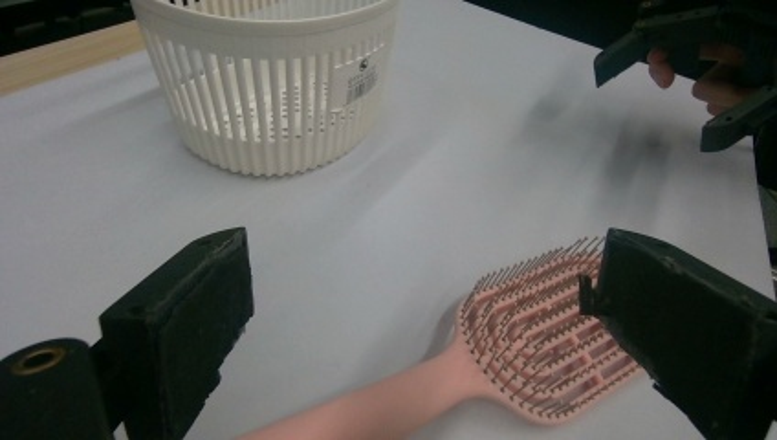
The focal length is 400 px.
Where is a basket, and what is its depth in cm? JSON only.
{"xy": [270, 65], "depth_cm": 19.5}
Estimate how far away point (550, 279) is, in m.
0.223
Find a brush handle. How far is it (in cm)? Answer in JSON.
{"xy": [382, 411], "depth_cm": 15.0}
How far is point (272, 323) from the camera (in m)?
0.192
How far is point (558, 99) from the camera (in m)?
0.387
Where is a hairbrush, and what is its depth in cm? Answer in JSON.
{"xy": [532, 356], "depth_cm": 18.7}
